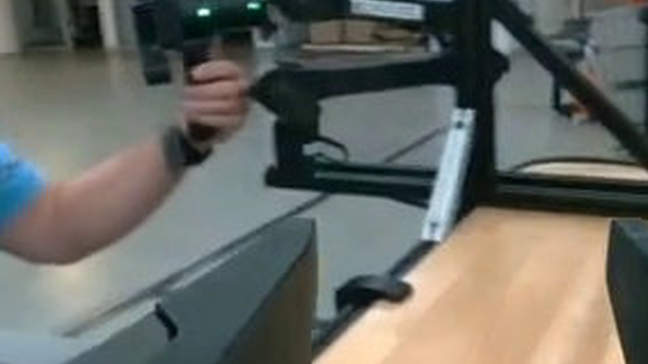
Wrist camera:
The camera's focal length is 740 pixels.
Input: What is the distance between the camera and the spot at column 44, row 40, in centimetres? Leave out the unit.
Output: 549.7
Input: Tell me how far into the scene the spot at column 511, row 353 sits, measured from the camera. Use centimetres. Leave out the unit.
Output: 50.8
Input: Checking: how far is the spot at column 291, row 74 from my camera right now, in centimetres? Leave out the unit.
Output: 89.1
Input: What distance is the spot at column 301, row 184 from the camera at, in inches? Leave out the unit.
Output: 36.4
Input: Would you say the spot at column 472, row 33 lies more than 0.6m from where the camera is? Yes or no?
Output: yes
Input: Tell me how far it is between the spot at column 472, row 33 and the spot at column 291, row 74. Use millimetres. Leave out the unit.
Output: 239
